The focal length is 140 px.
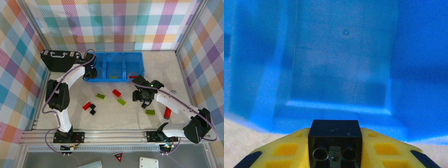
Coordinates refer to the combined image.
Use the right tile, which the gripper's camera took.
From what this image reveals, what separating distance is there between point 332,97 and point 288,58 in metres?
0.072

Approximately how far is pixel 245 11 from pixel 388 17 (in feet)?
0.539

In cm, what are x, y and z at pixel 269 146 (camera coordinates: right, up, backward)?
(-3.2, -3.0, -6.7)

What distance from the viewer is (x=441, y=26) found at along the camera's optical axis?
10.7cm

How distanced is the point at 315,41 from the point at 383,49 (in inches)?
3.51

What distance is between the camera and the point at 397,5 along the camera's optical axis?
175 mm

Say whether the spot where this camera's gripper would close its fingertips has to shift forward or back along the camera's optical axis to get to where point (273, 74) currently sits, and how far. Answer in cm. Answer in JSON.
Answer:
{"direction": "forward", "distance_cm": 2.3}

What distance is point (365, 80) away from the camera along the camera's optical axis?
0.179 meters

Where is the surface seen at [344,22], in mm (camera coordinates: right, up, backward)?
(14, 79, -173)

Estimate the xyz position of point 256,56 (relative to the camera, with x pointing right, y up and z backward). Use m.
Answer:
(-0.049, 0.018, -0.086)

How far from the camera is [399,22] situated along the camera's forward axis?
0.172 metres

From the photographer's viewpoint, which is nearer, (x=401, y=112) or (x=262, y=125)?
(x=262, y=125)

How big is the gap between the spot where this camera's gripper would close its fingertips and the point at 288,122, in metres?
0.051

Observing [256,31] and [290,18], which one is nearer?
[256,31]

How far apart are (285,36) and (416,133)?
0.504ft

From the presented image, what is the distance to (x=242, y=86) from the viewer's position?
74 mm

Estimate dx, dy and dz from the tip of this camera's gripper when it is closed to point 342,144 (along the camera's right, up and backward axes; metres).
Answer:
(0.004, 0.002, 0.016)

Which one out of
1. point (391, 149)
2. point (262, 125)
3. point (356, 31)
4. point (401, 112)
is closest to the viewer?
point (391, 149)

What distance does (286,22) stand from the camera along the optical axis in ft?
0.448

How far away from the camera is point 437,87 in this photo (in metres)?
0.104

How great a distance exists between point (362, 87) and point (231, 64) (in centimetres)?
14.4

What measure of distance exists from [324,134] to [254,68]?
0.059 metres

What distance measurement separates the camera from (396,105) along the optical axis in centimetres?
16.1

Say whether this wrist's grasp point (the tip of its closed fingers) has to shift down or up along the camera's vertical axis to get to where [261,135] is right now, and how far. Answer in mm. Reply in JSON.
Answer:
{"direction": "down", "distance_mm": 30}

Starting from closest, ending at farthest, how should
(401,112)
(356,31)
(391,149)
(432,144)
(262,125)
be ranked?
(391,149), (262,125), (401,112), (356,31), (432,144)

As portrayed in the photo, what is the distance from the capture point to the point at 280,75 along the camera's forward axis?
0.432 feet

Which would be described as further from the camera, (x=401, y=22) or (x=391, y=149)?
(x=401, y=22)
